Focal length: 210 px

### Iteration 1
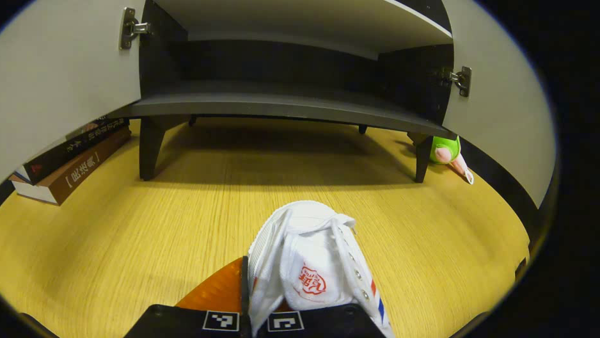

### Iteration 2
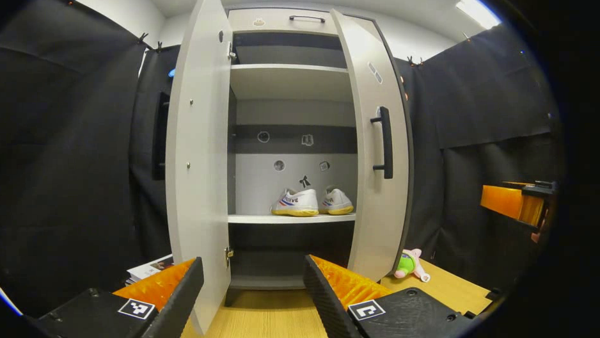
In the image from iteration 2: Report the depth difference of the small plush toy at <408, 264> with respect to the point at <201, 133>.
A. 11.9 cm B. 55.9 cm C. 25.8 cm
C.
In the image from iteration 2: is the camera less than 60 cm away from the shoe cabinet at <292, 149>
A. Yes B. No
B.
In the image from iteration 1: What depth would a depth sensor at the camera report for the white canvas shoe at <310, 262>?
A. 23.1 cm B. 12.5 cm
B.
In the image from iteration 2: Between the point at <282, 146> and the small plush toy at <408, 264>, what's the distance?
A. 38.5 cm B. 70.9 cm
B.
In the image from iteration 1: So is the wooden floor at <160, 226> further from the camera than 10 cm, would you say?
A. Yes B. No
A.
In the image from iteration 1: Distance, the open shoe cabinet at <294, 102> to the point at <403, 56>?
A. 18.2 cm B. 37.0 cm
B.
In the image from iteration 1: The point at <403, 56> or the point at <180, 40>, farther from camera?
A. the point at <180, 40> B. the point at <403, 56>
B.
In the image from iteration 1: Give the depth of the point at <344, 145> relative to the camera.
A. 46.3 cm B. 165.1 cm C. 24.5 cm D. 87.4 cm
A.
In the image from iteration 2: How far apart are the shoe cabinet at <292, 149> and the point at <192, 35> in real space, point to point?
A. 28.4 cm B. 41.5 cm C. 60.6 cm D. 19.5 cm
C.
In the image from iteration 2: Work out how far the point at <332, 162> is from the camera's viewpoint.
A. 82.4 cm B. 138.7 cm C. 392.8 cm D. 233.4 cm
A.
